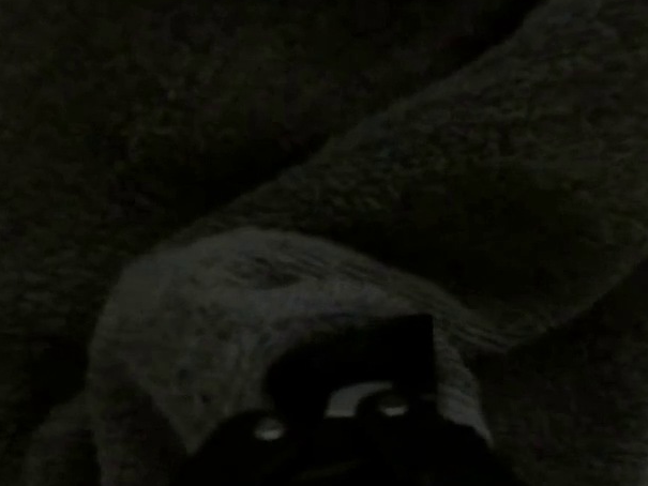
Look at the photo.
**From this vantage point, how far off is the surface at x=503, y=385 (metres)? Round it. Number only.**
0.18

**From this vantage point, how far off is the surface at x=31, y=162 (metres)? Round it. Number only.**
0.18

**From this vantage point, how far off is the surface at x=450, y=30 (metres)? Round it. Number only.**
0.17

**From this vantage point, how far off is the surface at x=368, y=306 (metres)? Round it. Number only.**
0.15

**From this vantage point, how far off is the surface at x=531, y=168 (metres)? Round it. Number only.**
0.15

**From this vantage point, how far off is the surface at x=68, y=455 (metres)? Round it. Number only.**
0.18

